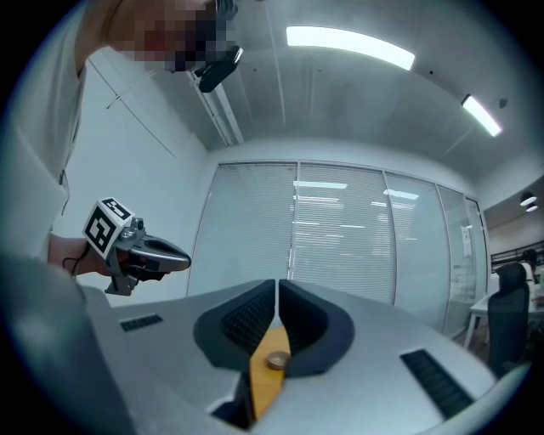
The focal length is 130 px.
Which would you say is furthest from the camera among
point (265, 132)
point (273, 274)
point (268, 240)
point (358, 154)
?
point (265, 132)

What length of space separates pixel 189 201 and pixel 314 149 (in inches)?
68.98

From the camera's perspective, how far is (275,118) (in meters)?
1.805

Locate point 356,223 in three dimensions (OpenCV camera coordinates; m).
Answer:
(0.815, 0.072, 1.173)

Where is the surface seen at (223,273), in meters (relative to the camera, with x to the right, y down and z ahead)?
(-0.530, 0.574, 1.167)

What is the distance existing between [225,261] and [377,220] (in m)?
1.640

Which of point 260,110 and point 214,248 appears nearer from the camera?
point 214,248

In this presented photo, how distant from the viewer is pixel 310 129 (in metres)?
1.641

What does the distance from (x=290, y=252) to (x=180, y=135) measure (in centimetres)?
189.5

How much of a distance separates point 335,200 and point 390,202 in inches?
27.27

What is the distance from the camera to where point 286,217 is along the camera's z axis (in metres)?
1.283

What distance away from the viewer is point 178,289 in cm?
109.7

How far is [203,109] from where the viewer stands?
1496 mm

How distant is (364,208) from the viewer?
121.0 cm

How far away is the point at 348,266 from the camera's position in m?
1.062

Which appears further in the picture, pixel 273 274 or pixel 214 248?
pixel 214 248

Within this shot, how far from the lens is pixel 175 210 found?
124.6cm

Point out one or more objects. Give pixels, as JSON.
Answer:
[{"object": "small bowl", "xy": [276, 359]}]
